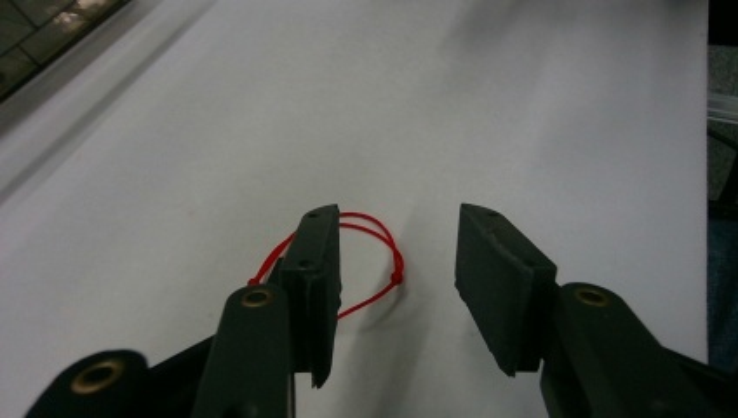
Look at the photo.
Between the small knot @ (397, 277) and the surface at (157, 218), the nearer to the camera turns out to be the small knot @ (397, 277).
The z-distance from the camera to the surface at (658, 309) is 12 cm.
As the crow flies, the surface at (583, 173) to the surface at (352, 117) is 10 cm.
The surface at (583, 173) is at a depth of 15 cm.
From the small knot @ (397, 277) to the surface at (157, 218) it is 11 cm.
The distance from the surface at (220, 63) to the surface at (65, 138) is 9 cm.
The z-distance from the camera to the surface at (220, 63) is 21 cm.
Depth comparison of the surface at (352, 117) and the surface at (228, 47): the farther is the surface at (228, 47).
